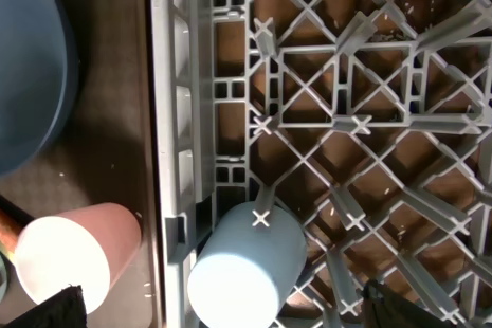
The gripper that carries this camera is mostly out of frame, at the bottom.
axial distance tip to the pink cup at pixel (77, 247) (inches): 5.0
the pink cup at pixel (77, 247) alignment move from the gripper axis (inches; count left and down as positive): 3.8, 2.6
